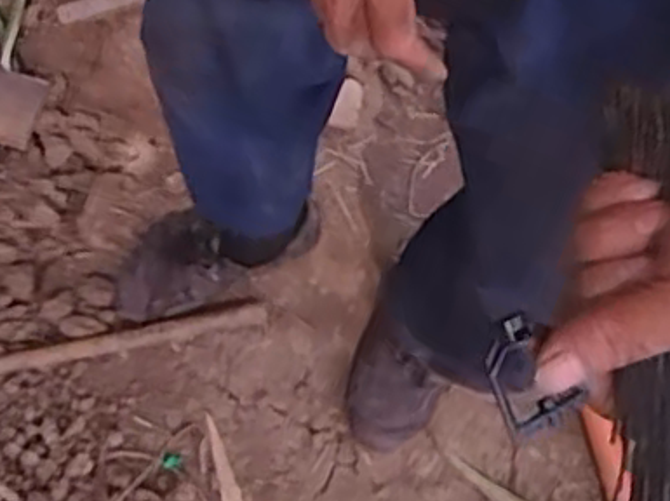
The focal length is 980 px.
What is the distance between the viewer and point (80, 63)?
1.316 metres

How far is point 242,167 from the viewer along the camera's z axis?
2.559 feet

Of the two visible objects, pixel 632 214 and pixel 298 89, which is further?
pixel 298 89

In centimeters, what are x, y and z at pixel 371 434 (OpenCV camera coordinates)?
(4.0, 20.6, 112.8)

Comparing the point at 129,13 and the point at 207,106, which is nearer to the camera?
the point at 207,106

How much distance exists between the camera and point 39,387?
112.1 cm

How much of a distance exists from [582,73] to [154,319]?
2.462ft

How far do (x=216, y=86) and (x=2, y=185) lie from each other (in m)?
0.603

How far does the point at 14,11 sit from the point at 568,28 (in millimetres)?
1048

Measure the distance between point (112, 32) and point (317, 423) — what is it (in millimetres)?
576

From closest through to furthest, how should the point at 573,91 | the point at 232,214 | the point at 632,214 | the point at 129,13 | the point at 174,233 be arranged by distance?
1. the point at 632,214
2. the point at 573,91
3. the point at 232,214
4. the point at 174,233
5. the point at 129,13

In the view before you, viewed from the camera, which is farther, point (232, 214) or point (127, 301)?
point (127, 301)

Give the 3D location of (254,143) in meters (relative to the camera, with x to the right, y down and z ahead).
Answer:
(-0.062, -0.082, 0.744)

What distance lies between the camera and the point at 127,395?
1152mm

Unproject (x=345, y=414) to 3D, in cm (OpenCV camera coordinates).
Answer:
(1.1, 19.1, 116.5)

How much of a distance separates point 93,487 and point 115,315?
19.5 centimetres

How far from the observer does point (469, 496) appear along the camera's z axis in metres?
1.148

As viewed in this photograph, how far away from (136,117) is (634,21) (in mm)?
863

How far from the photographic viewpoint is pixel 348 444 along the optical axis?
1.157m

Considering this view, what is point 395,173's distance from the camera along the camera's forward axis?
1226 mm

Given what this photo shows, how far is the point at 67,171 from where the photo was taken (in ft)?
3.945

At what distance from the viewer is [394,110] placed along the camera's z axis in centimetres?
130.3

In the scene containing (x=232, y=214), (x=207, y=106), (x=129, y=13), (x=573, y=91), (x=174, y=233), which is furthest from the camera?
(x=129, y=13)
